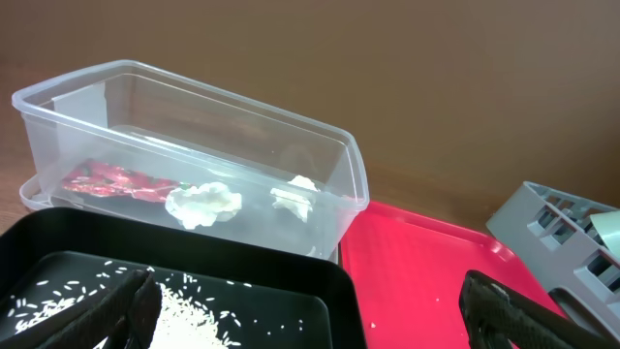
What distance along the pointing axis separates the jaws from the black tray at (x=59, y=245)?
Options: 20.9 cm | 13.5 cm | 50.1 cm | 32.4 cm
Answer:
13.5 cm
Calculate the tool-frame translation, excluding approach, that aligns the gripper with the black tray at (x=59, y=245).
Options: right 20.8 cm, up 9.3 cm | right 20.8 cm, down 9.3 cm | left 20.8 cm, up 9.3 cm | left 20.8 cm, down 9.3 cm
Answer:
left 20.8 cm, down 9.3 cm
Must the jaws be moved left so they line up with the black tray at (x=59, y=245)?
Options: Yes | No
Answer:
Yes
